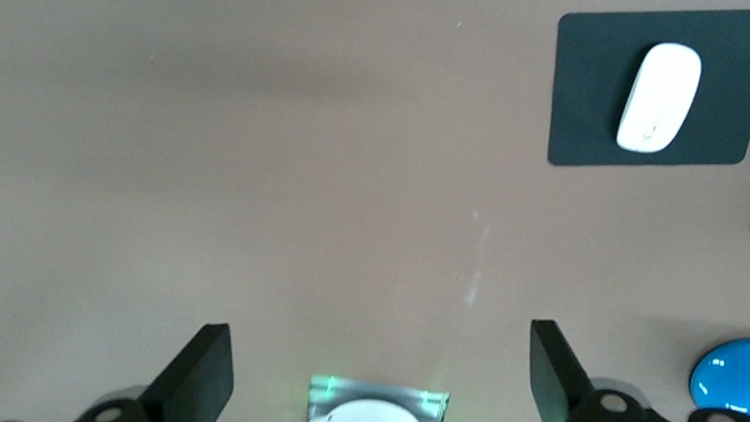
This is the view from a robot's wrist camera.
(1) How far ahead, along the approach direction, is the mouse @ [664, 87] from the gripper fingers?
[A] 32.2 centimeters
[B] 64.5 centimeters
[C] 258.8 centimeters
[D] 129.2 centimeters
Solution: A
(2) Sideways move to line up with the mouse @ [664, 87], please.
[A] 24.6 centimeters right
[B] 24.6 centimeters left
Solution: A
